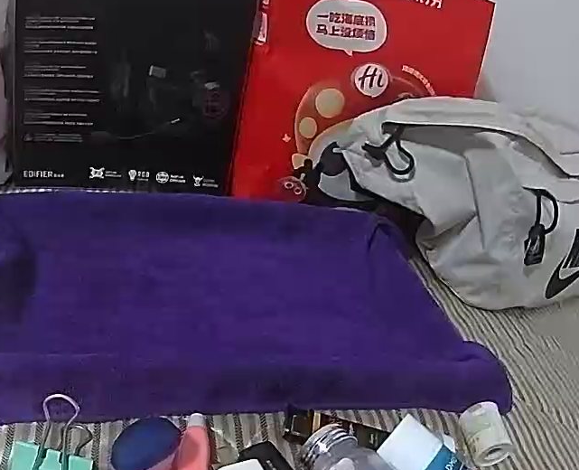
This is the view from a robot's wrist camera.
[request] Need to know how much deeper the point at (98, 50) is than the point at (340, 443).
[reply] The distance from the camera to the point at (98, 50) exceeds that to the point at (340, 443) by 0.194 meters.
[request] Judge whether the point at (476, 147) lies more than 0.25 meters away from the camera.
[reply] yes
[request] From the camera, how far is the point at (531, 359)?
[reply] From the look of it, the point at (531, 359) is 0.458 meters from the camera.
[request] The point at (451, 22) from the point at (203, 454), distance?
[reply] The point at (451, 22) and the point at (203, 454) sit about 0.464 meters from each other.
[request] quick q: the point at (214, 152) under 0.3 meters from the cam?
[reply] no
